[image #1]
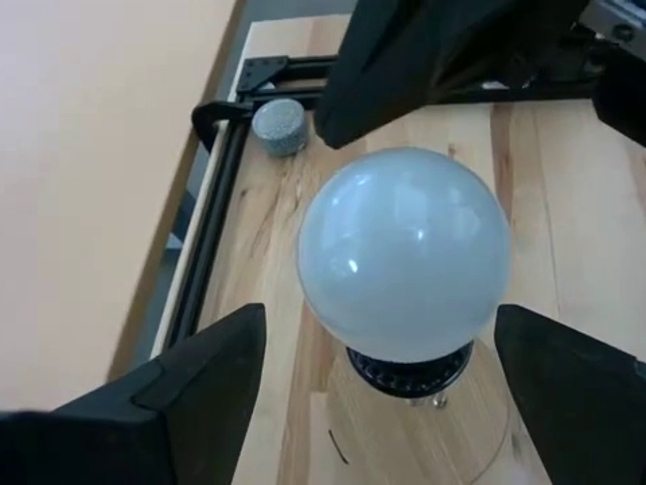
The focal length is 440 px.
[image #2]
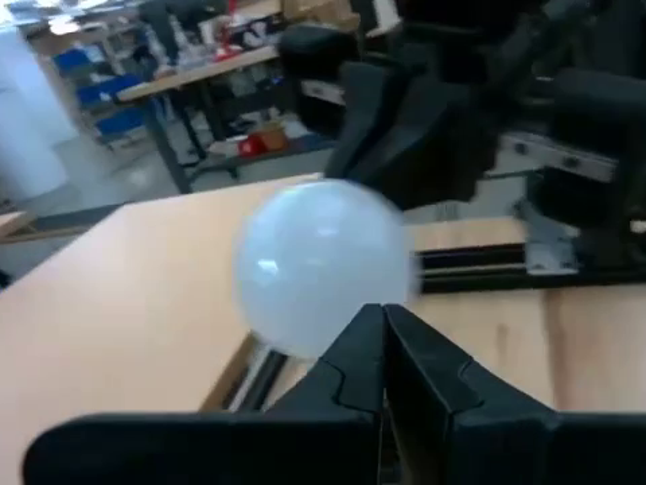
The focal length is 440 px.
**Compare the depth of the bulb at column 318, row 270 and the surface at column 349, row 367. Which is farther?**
the bulb at column 318, row 270

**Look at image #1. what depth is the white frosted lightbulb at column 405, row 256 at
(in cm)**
10.4 centimetres

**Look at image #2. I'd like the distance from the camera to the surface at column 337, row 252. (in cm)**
12.0 centimetres

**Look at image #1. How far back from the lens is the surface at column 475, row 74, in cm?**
14.4 centimetres

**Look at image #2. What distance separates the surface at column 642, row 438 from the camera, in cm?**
3.3 centimetres

